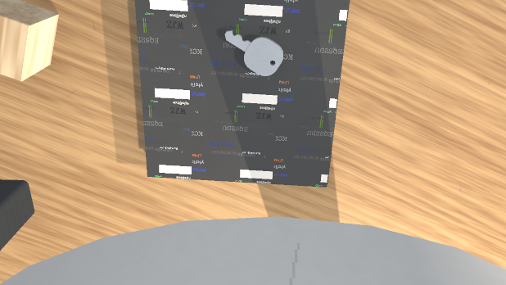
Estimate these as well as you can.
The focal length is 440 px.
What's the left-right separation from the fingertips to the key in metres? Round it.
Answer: 0.02 to the left
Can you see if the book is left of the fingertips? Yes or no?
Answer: Yes
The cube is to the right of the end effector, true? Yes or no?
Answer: No
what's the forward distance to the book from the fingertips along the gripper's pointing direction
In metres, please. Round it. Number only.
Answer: 0.25
